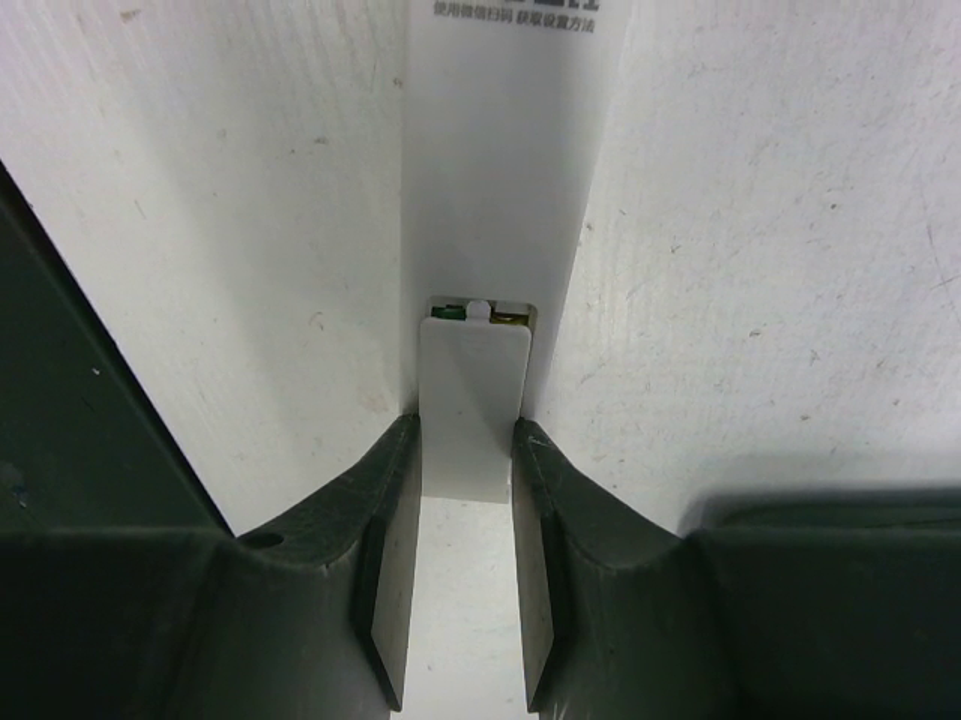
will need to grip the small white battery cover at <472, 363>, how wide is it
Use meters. 0.025 meters.
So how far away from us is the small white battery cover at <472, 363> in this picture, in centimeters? 13.5 centimeters.
